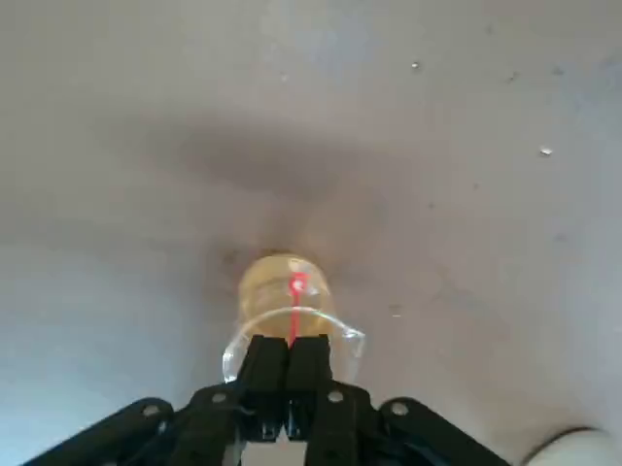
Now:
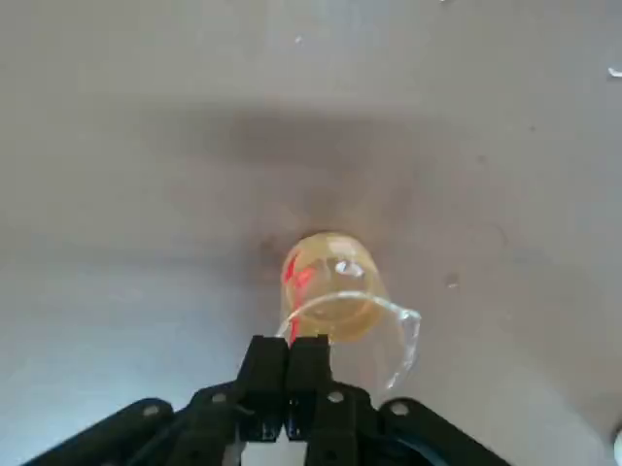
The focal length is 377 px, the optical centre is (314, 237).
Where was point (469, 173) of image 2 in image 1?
[420, 214]
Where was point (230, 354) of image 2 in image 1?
[178, 362]
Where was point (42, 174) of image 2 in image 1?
[11, 163]
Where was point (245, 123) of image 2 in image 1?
[222, 143]
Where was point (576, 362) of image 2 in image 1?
[499, 394]
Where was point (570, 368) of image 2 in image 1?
[494, 399]
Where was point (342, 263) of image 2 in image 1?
[300, 281]
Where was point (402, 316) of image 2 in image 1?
[348, 334]
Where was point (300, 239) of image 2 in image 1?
[261, 257]
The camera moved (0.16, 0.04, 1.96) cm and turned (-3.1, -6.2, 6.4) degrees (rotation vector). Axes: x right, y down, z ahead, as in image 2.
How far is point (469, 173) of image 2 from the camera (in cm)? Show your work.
In image 1: (420, 214)
Lens distortion: small
Without the rotation = (420, 214) rotated by (3.1, 6.2, -6.4) degrees = (462, 178)
Disparity in x = 462 - 469 = -7 px, too small to triangulate
Depth by eye: about 26.5 cm
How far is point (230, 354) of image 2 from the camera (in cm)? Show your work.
In image 1: (178, 362)
Lens distortion: small
Without the rotation = (178, 362) rotated by (3.1, 6.2, -6.4) degrees = (237, 348)
Disparity in x = 237 - 230 = 7 px, too small to triangulate
Depth by eye: about 32.2 cm
